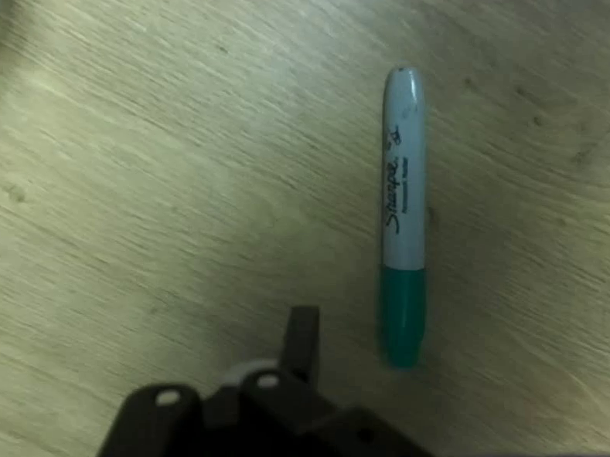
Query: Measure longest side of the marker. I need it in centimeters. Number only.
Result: 14.0
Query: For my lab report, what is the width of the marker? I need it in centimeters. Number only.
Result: 2.0
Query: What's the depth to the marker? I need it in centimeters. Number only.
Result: 25.5
